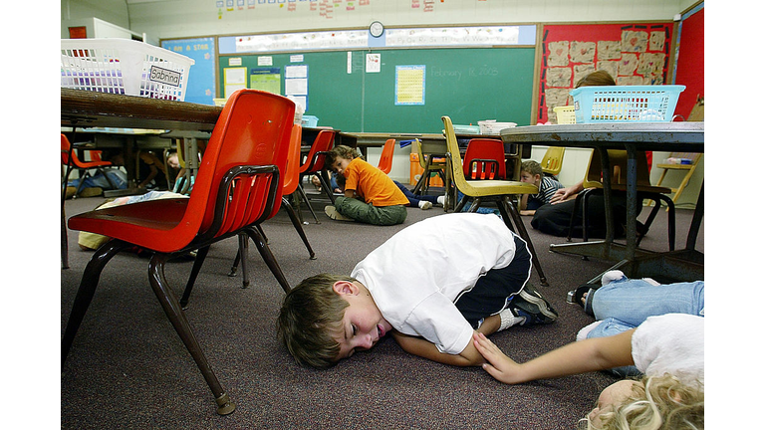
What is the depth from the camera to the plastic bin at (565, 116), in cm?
199.2
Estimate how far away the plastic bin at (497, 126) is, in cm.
405.5
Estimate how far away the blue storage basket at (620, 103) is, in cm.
143.8
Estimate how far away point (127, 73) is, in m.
0.984
